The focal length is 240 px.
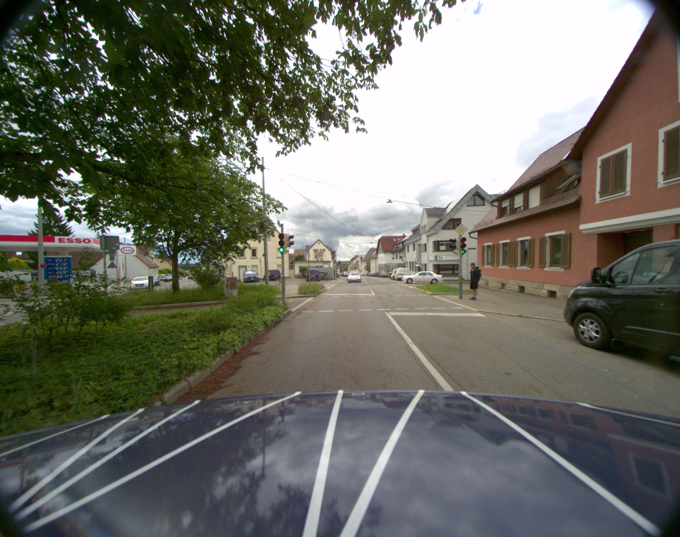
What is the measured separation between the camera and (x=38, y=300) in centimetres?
410

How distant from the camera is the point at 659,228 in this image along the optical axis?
7117 mm

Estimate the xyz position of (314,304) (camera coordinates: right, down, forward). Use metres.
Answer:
(-1.20, 1.54, 10.90)

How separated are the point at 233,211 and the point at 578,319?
8.06 meters

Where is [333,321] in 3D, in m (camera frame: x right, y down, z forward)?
(-0.26, 1.56, 7.36)

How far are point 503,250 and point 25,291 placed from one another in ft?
65.8

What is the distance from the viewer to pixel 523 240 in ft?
44.4

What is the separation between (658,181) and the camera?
6.99 m

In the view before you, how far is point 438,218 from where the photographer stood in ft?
110

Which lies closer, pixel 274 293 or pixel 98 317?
pixel 98 317

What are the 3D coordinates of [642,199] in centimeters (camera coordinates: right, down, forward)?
(936, -222, 742)

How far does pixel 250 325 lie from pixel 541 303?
39.5 feet

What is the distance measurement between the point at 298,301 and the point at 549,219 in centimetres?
1287

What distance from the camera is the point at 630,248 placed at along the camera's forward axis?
872cm

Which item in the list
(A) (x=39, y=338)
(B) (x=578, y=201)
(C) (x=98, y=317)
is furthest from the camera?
(B) (x=578, y=201)

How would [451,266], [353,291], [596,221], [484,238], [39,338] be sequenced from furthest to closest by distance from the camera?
[451,266]
[484,238]
[353,291]
[596,221]
[39,338]

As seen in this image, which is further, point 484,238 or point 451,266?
point 451,266

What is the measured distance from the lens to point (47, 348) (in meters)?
4.28

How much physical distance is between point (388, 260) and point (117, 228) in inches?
2940

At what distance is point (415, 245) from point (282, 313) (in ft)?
133

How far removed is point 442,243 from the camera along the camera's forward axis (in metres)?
30.6

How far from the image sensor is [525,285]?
43.8 feet

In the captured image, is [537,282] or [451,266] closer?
[537,282]
